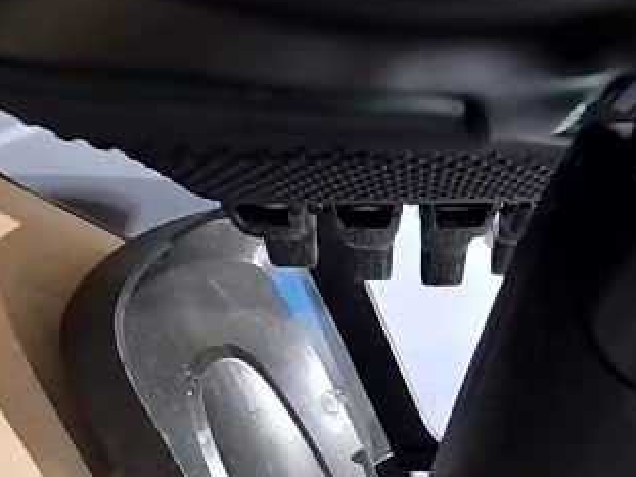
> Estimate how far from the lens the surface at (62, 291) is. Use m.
0.236 metres
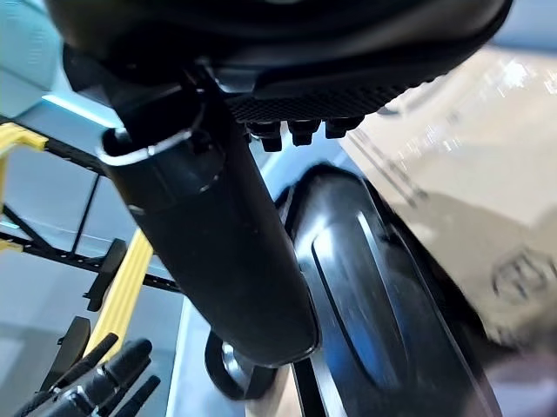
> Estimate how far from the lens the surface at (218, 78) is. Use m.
0.050 metres
